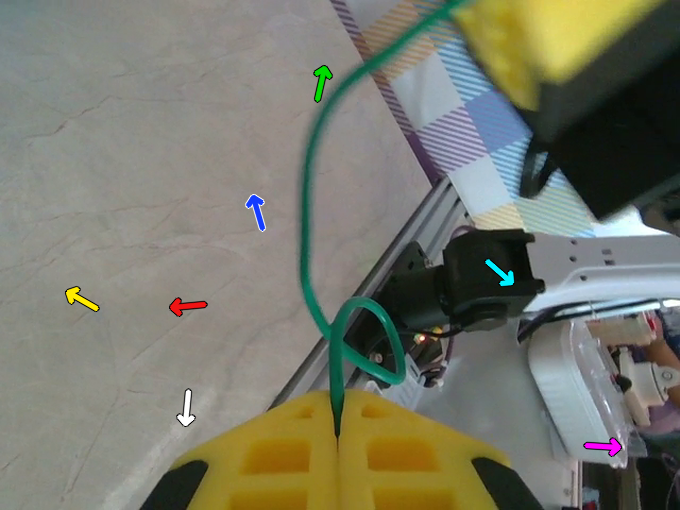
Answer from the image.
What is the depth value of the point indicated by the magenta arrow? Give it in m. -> About 0.666 metres
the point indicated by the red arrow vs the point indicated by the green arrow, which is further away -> The point indicated by the green arrow
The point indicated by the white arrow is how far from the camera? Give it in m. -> About 0.261 metres
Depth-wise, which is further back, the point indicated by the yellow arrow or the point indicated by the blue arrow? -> The point indicated by the blue arrow
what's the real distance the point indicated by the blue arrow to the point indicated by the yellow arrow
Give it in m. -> About 0.166 metres
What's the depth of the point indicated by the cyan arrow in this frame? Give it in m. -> About 0.357 metres
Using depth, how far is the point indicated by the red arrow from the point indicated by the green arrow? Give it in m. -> About 0.365 metres
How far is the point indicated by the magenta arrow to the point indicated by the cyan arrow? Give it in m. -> About 0.521 metres
